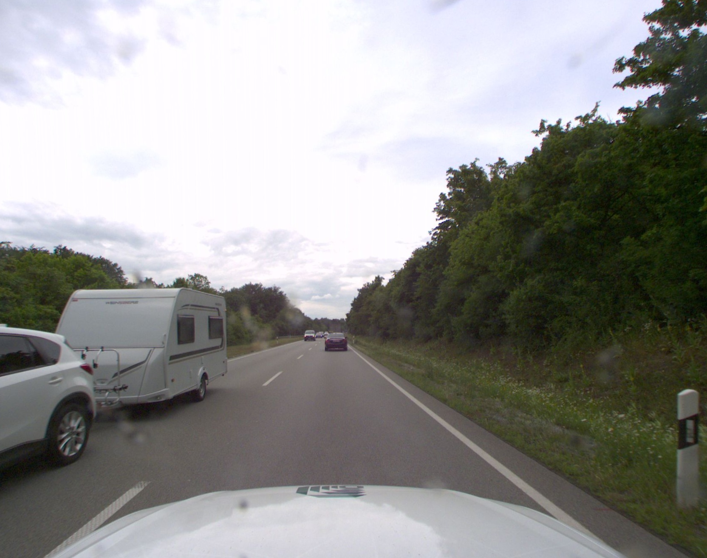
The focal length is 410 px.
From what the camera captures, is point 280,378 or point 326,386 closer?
point 326,386

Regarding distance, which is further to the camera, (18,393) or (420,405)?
(420,405)

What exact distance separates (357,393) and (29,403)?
23.5 feet

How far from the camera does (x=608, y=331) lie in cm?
1263

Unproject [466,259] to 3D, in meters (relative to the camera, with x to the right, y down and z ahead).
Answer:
(5.94, -0.91, 22.65)

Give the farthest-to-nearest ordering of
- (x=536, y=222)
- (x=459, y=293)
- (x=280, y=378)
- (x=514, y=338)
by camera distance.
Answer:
1. (x=459, y=293)
2. (x=514, y=338)
3. (x=536, y=222)
4. (x=280, y=378)

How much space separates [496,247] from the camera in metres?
20.0

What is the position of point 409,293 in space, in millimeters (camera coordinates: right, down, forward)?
(4678, 1338, 35633)

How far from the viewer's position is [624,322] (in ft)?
40.6

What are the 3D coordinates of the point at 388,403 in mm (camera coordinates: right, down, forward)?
(726, 2622, 8573)

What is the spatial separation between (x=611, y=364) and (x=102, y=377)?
11841 mm

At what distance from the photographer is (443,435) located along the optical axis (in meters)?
5.83

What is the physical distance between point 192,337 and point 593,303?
11.9 metres

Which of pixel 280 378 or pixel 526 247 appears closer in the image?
pixel 280 378

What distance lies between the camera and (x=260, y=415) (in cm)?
724

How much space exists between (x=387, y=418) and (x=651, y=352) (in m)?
7.60

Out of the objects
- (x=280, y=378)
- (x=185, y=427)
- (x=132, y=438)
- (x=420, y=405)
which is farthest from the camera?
(x=280, y=378)

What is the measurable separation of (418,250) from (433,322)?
877cm

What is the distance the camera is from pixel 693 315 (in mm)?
10809

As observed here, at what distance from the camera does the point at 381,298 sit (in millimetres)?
53179

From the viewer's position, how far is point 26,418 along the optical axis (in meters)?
3.85

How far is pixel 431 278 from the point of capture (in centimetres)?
3131

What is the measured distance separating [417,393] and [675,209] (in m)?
7.48
